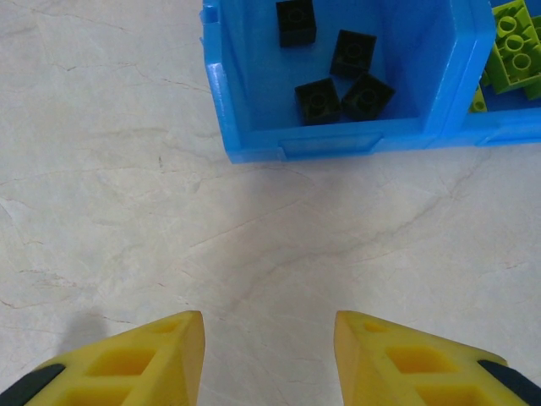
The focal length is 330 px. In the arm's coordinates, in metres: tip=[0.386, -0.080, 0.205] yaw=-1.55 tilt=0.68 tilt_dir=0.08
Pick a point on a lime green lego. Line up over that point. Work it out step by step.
Lime green lego: pixel (513, 67)
Where the gripper would land: (277, 296)
Error right in the image ≈ 0.185 m
Error up in the image ≈ 0.172 m
Image right, in the arm's axes = (cos(yaw), sin(yaw)) = (cos(-1.55), sin(-1.55)) = (0.021, -1.000)
Image up, in the arm's axes = (-sin(yaw), cos(yaw)) = (1.000, 0.021)
Move = error right · image right + error up · image up = 0.185 · (0.021, -1.000) + 0.172 · (1.000, 0.021) = (0.176, -0.181) m
Target = tip + move = (0.386, -0.080) + (0.176, -0.181) = (0.562, -0.261) m
Length of the move = √(0.176² + (-0.181)²) = 0.252 m
Already lined up (within 0.02 m)? 0.252 ≥ 0.02, so no
